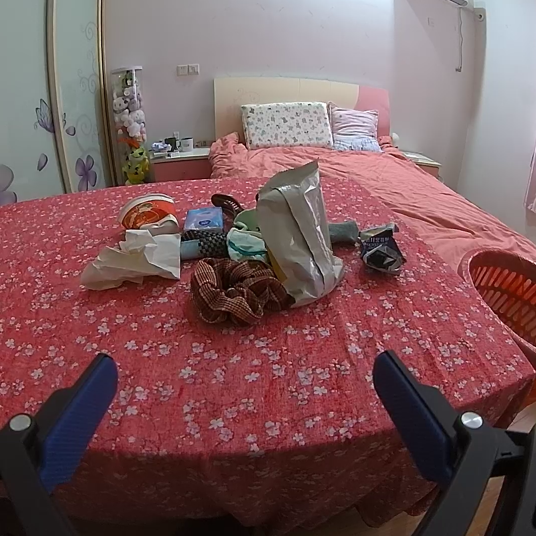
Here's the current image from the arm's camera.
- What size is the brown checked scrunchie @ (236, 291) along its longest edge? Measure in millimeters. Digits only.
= 94
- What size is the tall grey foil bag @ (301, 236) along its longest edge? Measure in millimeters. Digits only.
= 138
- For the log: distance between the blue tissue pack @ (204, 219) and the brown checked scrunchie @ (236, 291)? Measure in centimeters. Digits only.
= 17.7
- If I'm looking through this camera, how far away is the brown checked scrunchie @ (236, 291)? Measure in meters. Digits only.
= 0.283
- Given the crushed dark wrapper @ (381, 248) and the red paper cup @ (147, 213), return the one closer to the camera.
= crushed dark wrapper
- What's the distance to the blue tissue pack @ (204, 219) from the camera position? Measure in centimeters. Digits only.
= 42.6
